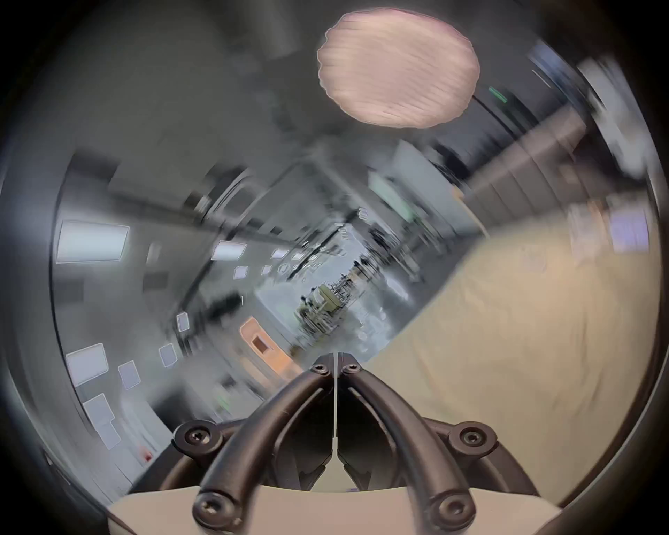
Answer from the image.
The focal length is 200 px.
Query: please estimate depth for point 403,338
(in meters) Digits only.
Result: 1.02
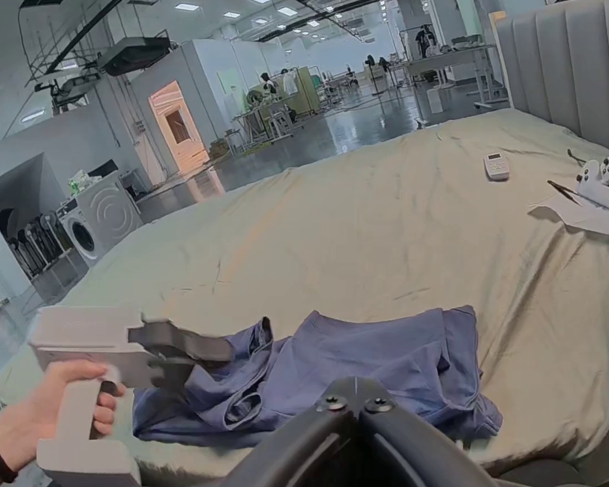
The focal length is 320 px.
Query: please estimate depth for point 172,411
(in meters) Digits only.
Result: 0.34
